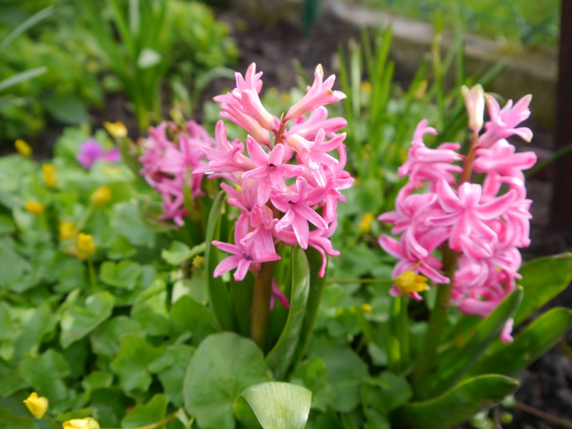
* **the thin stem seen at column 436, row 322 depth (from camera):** 403 mm
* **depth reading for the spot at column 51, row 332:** 444 mm
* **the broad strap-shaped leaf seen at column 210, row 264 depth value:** 366 mm
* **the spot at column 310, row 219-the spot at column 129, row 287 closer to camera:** the spot at column 310, row 219
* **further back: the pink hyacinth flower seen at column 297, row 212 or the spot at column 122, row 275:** the spot at column 122, row 275
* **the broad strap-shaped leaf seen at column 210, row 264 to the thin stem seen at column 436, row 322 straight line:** 137 mm
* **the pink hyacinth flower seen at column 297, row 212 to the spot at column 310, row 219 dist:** 8 mm
